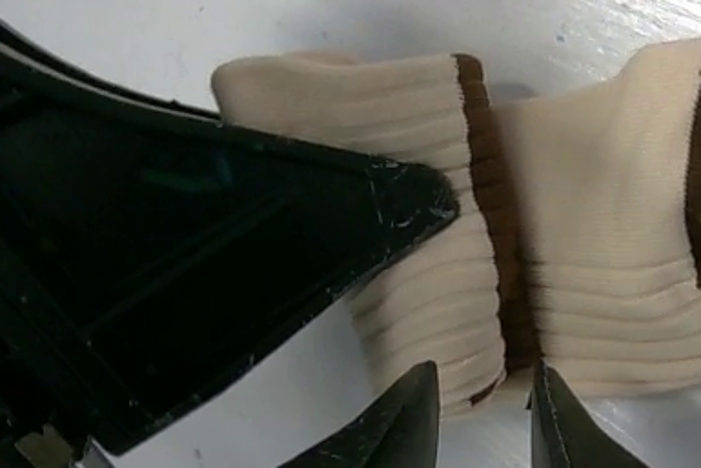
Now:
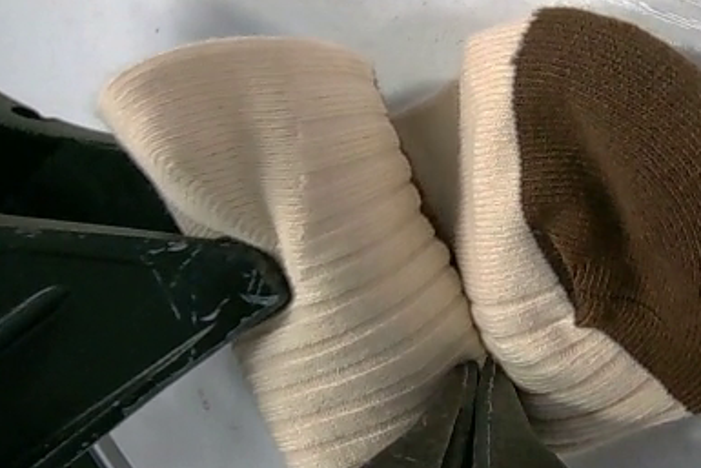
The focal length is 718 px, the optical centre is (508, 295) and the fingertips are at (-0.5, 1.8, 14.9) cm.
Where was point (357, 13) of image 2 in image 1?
[429, 4]
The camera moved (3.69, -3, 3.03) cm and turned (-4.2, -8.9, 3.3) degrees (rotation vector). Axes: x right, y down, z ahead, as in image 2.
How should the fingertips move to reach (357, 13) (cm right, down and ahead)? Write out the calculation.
In image 1: (429, 4)
Lens distortion: small
Without the rotation = (429, 4) rotated by (4.2, 8.9, -3.3) degrees = (522, -55)
Disparity in x = 522 - 357 = 165 px
Pixels from centre = 522 - 508 = 14 px
Depth = (focal length * move right - pixels from centre * move ahead) / disparity = (718 * 3.69 - 14 * 3.03) / 165 = (2649.42 - 42.42) / 165 = 2607 / 165 = 15.8 cm
Right of the camera = (x - centre x) * depth / focal length = (357 - 508) * 15.8 / 718 = -3.3 cm
Down from the camera = (y - centre y) * depth / focal length = (13 - 295) * 15.8 / 718 = -6.2 cm
Offset = (right, down, depth) - fingertips = (-3.3, -6.2, 15.8) - (-0.5, 1.8, 14.9) = (-2.8, -8.0, 0.9) cm
Would closing now pinch that exact spot? no
